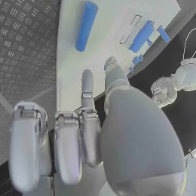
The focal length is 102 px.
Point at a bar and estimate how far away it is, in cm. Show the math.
Pixel: (86, 25)
Edges: (79, 51), (91, 2)
Size in pixels = √((91 - 79)² + (51 - 2)²) = 50 px
Actual size ≈ 5.2 cm
Depth = focal length × actual size / size in pixels = 102 × 5.2 / 50 = 10.6 cm
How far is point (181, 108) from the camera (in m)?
0.932
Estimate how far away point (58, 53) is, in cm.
12.4
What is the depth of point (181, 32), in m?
0.571
